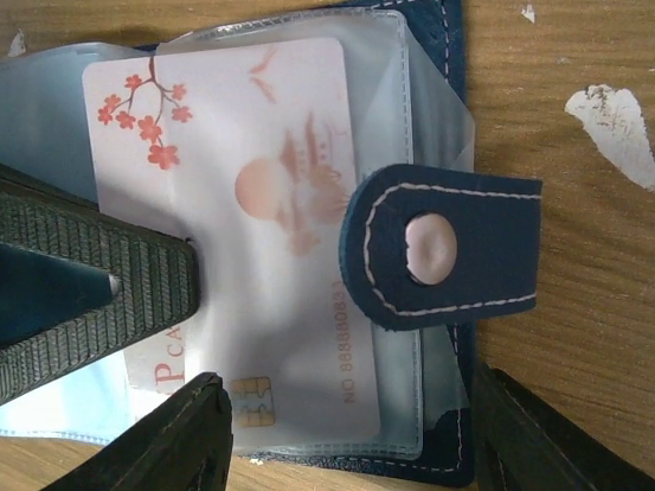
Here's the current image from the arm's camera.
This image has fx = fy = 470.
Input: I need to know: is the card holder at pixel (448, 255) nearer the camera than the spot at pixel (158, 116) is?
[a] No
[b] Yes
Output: [b] Yes
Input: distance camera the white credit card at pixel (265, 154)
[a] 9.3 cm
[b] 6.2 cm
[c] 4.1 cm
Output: [a] 9.3 cm
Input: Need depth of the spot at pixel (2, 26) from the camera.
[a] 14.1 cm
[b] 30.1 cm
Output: [a] 14.1 cm
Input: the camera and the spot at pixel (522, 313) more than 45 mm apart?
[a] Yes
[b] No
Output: [a] Yes
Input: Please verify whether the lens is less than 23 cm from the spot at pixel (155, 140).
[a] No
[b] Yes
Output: [b] Yes
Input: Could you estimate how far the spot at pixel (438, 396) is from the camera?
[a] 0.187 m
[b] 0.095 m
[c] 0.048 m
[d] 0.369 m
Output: [b] 0.095 m
